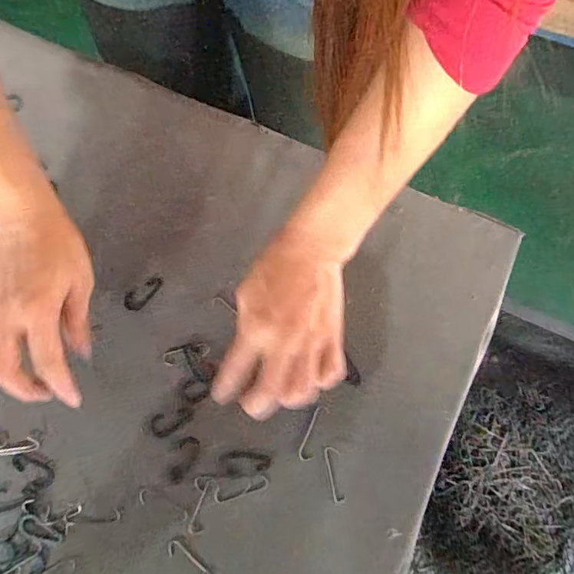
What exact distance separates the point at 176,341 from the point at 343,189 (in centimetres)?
19.6

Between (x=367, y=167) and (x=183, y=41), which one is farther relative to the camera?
(x=183, y=41)

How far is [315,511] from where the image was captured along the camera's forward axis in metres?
0.373

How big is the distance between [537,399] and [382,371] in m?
0.250

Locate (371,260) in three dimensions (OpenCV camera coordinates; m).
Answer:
(0.073, -0.023, 0.415)

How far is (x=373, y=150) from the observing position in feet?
0.946

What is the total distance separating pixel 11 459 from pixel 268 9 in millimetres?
459

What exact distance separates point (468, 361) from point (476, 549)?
225 millimetres

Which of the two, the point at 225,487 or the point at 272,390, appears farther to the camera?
the point at 225,487

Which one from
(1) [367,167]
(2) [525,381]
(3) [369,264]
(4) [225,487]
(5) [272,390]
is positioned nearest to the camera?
(1) [367,167]

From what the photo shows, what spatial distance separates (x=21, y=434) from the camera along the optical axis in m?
0.386

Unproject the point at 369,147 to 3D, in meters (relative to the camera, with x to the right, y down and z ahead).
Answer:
(0.049, -0.083, 0.289)

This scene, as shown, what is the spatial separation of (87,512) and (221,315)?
0.608 feet

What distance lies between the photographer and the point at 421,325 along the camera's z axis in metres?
0.400

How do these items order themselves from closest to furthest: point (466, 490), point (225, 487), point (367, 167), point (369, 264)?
1. point (367, 167)
2. point (225, 487)
3. point (369, 264)
4. point (466, 490)

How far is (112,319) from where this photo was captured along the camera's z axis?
16.07 inches

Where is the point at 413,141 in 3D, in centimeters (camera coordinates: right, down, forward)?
(7.4, -8.5, 28.3)

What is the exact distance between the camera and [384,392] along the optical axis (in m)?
0.393

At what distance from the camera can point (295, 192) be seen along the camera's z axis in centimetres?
44.1

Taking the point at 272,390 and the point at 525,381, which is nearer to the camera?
the point at 272,390

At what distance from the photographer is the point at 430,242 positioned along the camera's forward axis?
0.413 meters

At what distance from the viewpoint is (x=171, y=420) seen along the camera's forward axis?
1.292ft

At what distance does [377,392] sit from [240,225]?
0.185 metres
